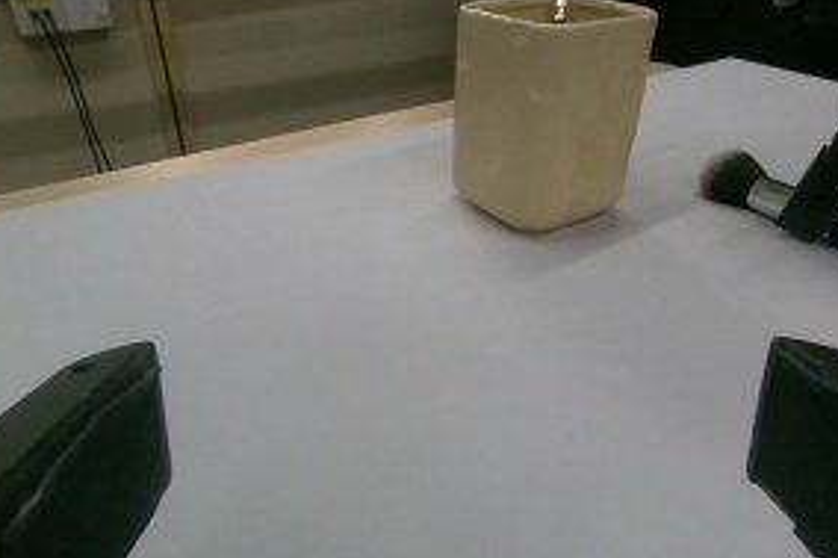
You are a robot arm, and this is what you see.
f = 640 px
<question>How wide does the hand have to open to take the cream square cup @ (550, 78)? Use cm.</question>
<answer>around 9.6 centimeters</answer>
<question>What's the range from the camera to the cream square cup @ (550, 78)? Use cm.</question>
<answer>around 30.1 centimeters</answer>
